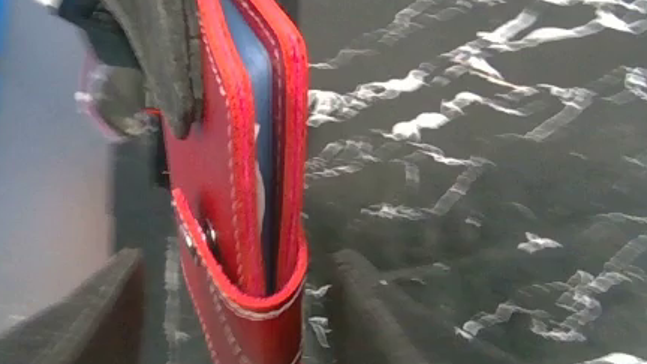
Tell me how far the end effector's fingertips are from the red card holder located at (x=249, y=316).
3.9 centimeters
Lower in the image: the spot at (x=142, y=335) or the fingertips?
the spot at (x=142, y=335)
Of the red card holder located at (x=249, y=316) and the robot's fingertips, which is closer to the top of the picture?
the robot's fingertips
